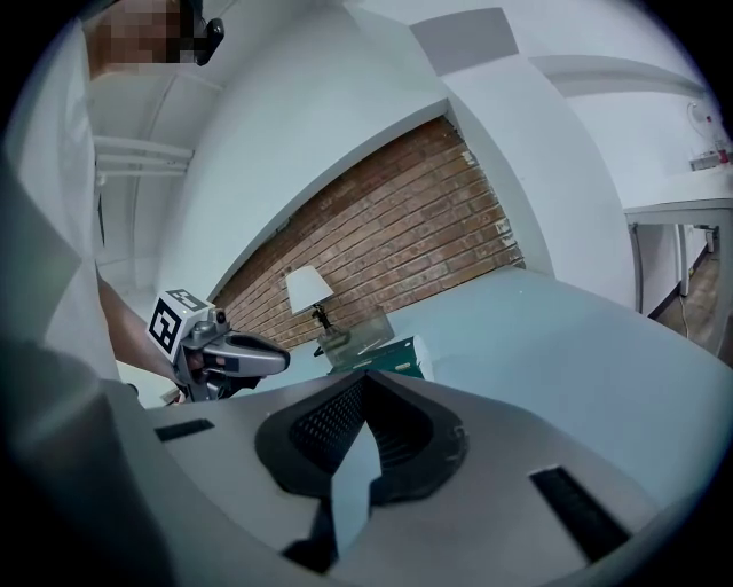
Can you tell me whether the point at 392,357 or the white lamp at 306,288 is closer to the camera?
The point at 392,357.
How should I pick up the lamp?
Grip its stem, not the shade.
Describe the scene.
A wide, tilted view shows a pale blue tabletop in a white room with a section of exposed brick. A lamp, a clear container and a green object sit towards the back of the table. On the left, a person is next to a grey gripper-like device with a black-and-white marker cube.
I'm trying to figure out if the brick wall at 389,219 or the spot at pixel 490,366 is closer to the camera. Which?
The spot at pixel 490,366.
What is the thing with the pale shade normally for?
Lighting up a room or desk.
